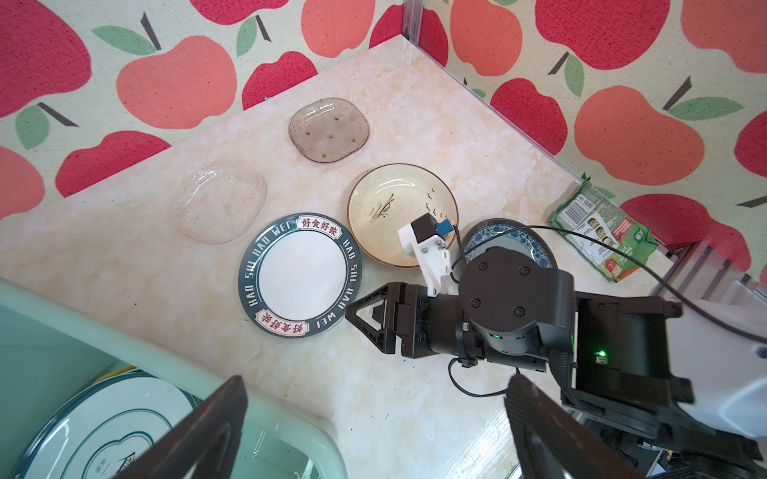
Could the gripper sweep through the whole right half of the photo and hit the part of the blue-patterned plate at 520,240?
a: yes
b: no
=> a
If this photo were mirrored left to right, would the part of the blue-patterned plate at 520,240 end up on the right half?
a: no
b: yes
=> a
